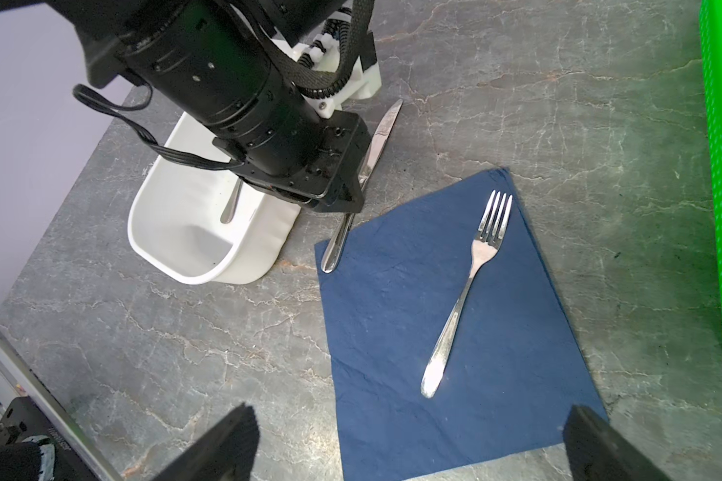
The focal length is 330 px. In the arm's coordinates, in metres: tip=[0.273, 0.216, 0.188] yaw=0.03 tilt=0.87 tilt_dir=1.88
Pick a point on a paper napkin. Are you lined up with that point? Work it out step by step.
Paper napkin: at (392, 341)
Spot straight below the gripper: (478, 388)
Offset right in the picture ≈ -0.069 m
Offset up in the picture ≈ 0.034 m
Picture right, in the arm's axes = (cos(yaw), sin(yaw)) = (cos(0.03), sin(0.03)) = (1.000, 0.030)
Picture up, in the arm's axes = (-sin(yaw), cos(yaw)) = (-0.030, 1.000)
Move = offset right × picture right + offset up × picture up = -0.069 × (1.000, 0.030) + 0.034 × (-0.030, 1.000) = (-0.070, 0.032) m
New position = tip + move = (0.273, 0.216) + (-0.070, 0.032) = (0.203, 0.248) m
Distance to move = √((-0.070)² + 0.032²) = 0.077 m
Lined up (within 0.02 m)? 0.077 ≥ 0.02, so no
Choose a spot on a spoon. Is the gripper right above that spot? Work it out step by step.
Spoon: at (231, 203)
Spot straight below the gripper: (478, 388)
Offset right in the picture ≈ -0.273 m
Offset up in the picture ≈ 0.186 m
Picture right, in the arm's axes = (cos(yaw), sin(yaw)) = (cos(0.03), sin(0.03)) = (1.000, 0.030)
Picture up, in the arm's axes = (-sin(yaw), cos(yaw)) = (-0.030, 1.000)
Move = offset right × picture right + offset up × picture up = -0.273 × (1.000, 0.030) + 0.186 × (-0.030, 1.000) = (-0.279, 0.178) m
New position = tip + move = (0.273, 0.216) + (-0.279, 0.178) = (-0.006, 0.394) m
Distance to move = √((-0.279)² + 0.178²) = 0.331 m
Lined up (within 0.02 m)? 0.331 ≥ 0.02, so no
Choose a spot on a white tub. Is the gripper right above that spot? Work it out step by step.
White tub: at (249, 259)
Spot straight below the gripper: (478, 388)
Offset right in the picture ≈ -0.195 m
Offset up in the picture ≈ 0.104 m
Picture right, in the arm's axes = (cos(yaw), sin(yaw)) = (cos(0.03), sin(0.03)) = (1.000, 0.030)
Picture up, in the arm's axes = (-sin(yaw), cos(yaw)) = (-0.030, 1.000)
Move = offset right × picture right + offset up × picture up = -0.195 × (1.000, 0.030) + 0.104 × (-0.030, 1.000) = (-0.198, 0.098) m
New position = tip + move = (0.273, 0.216) + (-0.198, 0.098) = (0.075, 0.314) m
Distance to move = √((-0.198)² + 0.098²) = 0.221 m
Lined up (within 0.02 m)? 0.221 ≥ 0.02, so no
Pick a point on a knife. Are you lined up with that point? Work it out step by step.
Knife: at (381, 132)
Spot straight below the gripper: (478, 388)
Offset right in the picture ≈ -0.083 m
Offset up in the picture ≈ 0.237 m
Picture right, in the arm's axes = (cos(yaw), sin(yaw)) = (cos(0.03), sin(0.03)) = (1.000, 0.030)
Picture up, in the arm's axes = (-sin(yaw), cos(yaw)) = (-0.030, 1.000)
Move = offset right × picture right + offset up × picture up = -0.083 × (1.000, 0.030) + 0.237 × (-0.030, 1.000) = (-0.090, 0.235) m
New position = tip + move = (0.273, 0.216) + (-0.090, 0.235) = (0.183, 0.451) m
Distance to move = √((-0.090)² + 0.235²) = 0.252 m
Lined up (within 0.02 m)? 0.252 ≥ 0.02, so no
